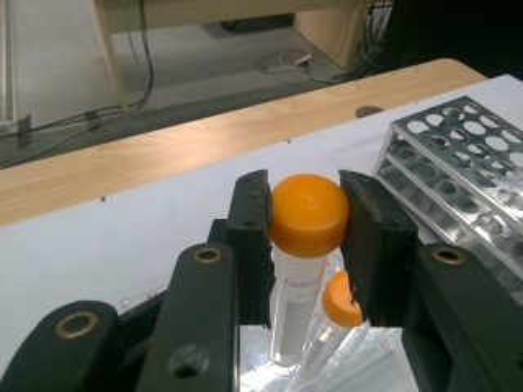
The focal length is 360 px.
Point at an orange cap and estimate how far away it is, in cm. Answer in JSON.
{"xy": [340, 306], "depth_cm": 13.6}
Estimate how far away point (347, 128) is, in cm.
42.1
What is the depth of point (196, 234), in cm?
30.6
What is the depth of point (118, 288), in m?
0.267
